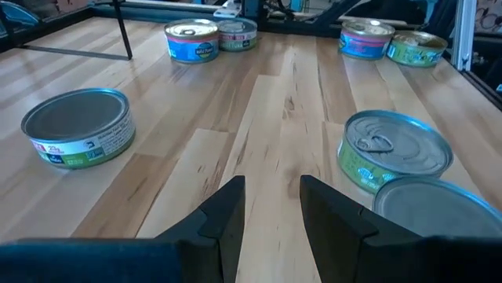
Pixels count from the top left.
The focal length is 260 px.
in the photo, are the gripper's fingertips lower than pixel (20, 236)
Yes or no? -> No.
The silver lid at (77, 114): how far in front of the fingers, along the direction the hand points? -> About 12.8 cm, forward only.
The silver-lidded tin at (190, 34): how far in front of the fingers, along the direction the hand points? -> About 31.3 cm, forward only.
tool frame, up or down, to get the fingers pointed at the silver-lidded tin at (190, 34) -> You'd move up.
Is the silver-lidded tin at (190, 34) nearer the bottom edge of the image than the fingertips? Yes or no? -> No.
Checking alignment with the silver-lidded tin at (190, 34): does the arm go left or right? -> Hmm, left.
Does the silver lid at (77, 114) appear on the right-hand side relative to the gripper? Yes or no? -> no
